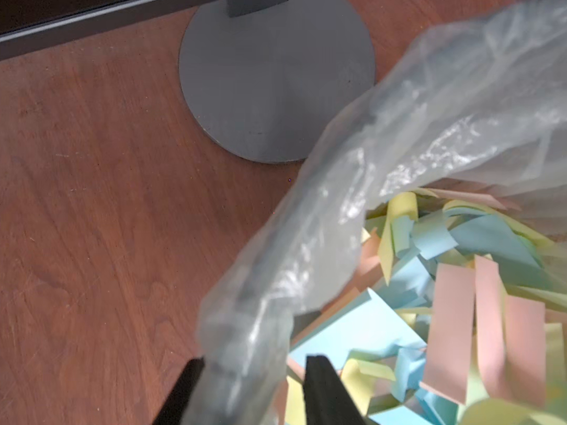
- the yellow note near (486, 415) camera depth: 6.6 inches.
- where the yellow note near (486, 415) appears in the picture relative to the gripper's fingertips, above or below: Below.
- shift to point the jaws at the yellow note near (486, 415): 4.2 inches to the right, then 3.5 inches down.
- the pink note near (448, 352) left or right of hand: Right.
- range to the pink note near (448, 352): 6.5 inches.
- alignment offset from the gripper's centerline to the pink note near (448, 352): 3.5 inches to the right, then 2.4 inches down.
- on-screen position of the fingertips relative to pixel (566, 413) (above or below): Above.
